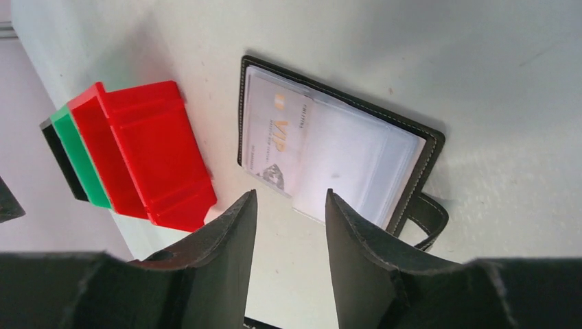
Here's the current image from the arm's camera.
If the gripper moves 20 cm forward, will its fingertips undershoot the pale VIP credit card?
Answer:
No.
Judging by the photo, are the gripper fingertips left of the card holder near [322, 140] or right of it?
Answer:
Left.
Along the gripper's pointing axis, does a displacement of 4 cm bring the fingertips beyond the plane level with the card holder near [322, 140]?
Answer:
No.
Is the pale VIP credit card positioned more than 4 cm off the gripper's forward line of sight?
Answer:
No.
